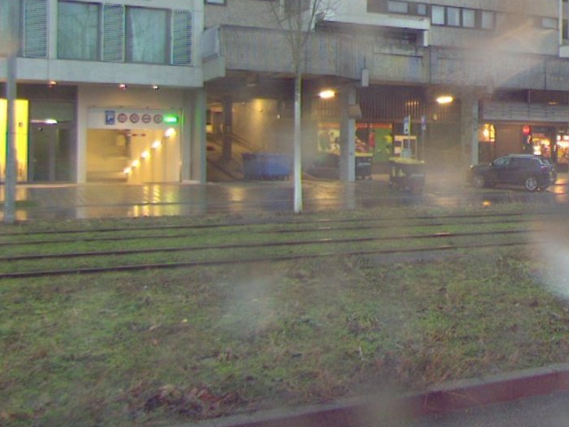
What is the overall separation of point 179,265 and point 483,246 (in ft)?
11.5

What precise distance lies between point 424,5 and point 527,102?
511 inches

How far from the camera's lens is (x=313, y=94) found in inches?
1786

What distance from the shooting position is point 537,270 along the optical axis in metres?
8.12

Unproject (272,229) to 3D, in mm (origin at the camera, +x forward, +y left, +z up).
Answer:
(12165, 141, -217)

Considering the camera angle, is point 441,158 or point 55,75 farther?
point 441,158

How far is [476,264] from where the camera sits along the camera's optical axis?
28.0 ft

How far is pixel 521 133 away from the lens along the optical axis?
49.8 metres

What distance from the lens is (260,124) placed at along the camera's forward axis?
54.4 m

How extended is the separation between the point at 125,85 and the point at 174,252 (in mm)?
30174

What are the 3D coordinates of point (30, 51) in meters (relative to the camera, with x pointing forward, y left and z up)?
(35.57, 10.15, 6.50)

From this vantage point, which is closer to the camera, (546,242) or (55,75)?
(546,242)

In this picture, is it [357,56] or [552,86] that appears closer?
[357,56]

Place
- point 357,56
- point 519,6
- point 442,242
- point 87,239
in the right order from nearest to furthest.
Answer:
point 442,242 < point 87,239 < point 357,56 < point 519,6

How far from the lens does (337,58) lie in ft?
120

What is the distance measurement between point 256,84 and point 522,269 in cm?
3974

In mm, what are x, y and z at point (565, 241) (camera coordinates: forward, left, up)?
(9992, -3596, -385)

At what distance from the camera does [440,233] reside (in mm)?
11417

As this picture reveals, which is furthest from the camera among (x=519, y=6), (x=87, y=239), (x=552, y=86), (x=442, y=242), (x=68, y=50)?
(x=519, y=6)

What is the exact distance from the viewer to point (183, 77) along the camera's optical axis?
3716cm

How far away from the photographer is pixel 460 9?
5495cm

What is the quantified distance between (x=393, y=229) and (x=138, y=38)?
28.8m

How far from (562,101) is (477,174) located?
1102 centimetres
